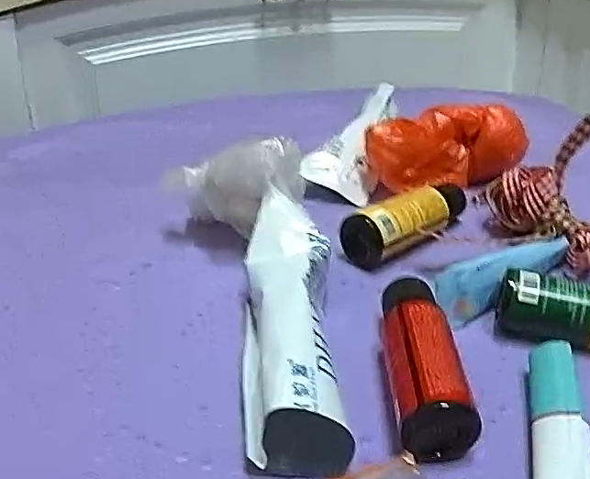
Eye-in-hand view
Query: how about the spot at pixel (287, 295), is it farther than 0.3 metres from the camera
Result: no
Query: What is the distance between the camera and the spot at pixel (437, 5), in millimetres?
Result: 869 millimetres
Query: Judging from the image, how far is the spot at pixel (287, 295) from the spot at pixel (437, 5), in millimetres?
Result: 836 millimetres
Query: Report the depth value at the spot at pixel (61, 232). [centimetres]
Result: 29.7 centimetres
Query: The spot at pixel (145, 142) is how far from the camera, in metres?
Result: 0.415 metres
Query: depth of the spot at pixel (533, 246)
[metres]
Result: 0.233 metres
